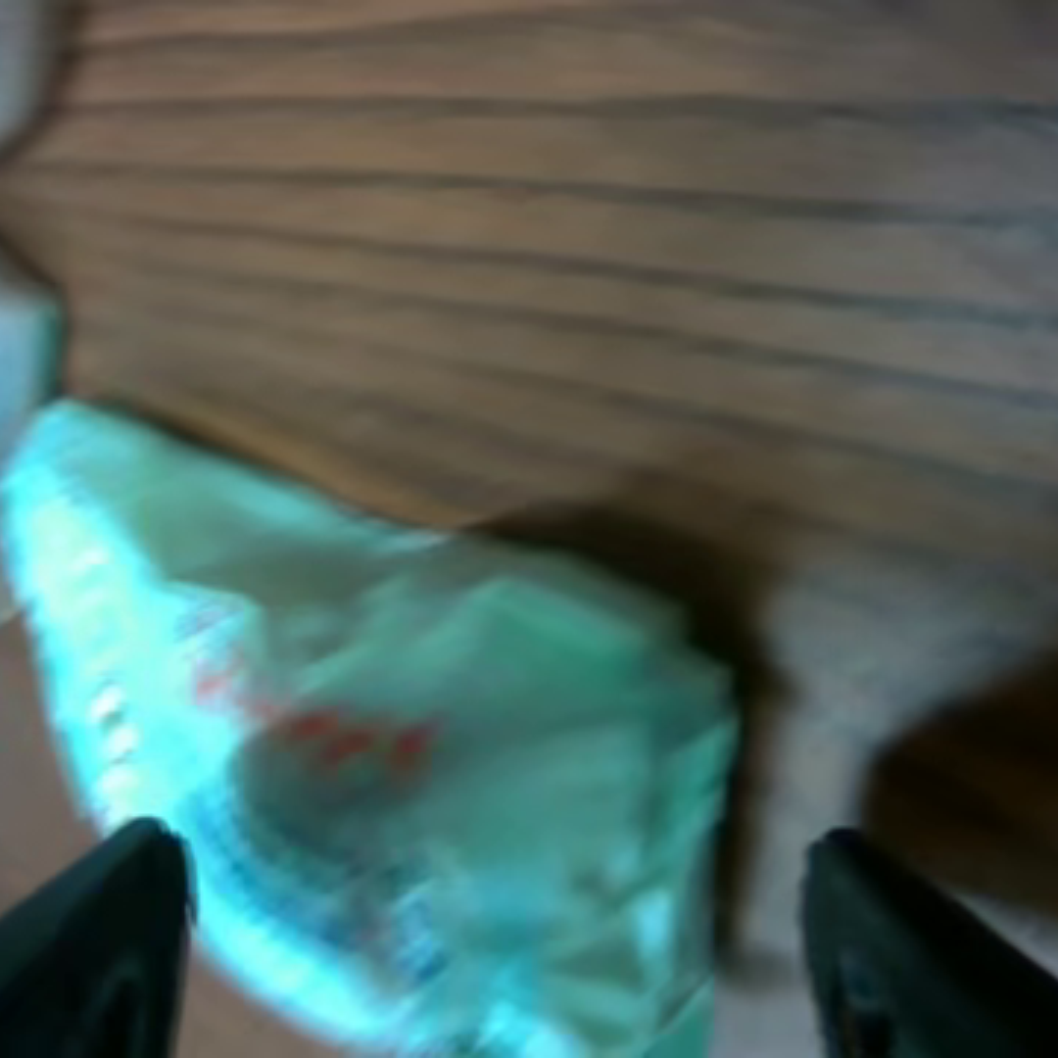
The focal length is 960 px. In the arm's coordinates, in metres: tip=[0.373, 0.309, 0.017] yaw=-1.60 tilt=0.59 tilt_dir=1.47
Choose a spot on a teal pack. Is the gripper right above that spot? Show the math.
Teal pack: pixel (412, 718)
Going straight down, the gripper lands at: (515, 874)
Gap right in the image ≈ -0.012 m
Gap up in the image ≈ 0.014 m
Image right, in the arm's axes = (cos(yaw), sin(yaw)) = (cos(-1.60), sin(-1.60)) = (-0.029, -1.000)
Image up, in the arm's axes = (-sin(yaw), cos(yaw)) = (1.000, -0.029)
Move = gap right × image right + gap up × image up = -0.012 × (-0.029, -1.000) + 0.014 × (1.000, -0.029) = (0.014, 0.012) m
New position = tip + move = (0.373, 0.309) + (0.014, 0.012) = (0.387, 0.321) m
Length of the move = √(0.014² + 0.012²) = 0.018 m
Lined up (within 0.02 m)? 0.018 < 0.02, so yes
